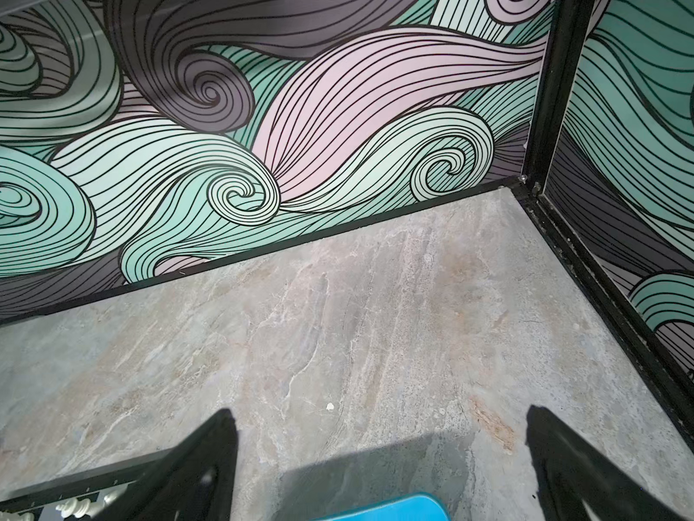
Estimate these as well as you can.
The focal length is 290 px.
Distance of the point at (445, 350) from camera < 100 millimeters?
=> No.
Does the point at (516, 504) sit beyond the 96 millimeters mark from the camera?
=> Yes.
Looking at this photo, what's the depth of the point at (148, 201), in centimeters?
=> 49.1
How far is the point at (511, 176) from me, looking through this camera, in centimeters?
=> 48.4
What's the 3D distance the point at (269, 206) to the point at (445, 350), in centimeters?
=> 35.2
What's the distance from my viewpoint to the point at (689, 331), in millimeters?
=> 272
